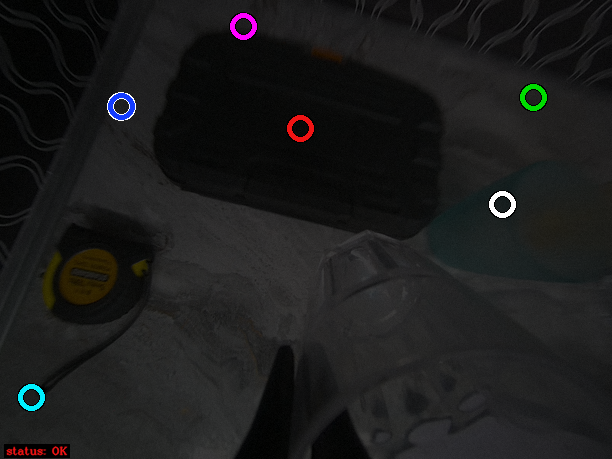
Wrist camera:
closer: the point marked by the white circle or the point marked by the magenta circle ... the point marked by the white circle
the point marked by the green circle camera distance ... 33.2 cm
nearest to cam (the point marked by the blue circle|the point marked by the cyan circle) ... the point marked by the cyan circle
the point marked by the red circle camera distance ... 21.4 cm
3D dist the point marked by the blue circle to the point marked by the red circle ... 20.4 cm
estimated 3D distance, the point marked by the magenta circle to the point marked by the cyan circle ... 39.9 cm
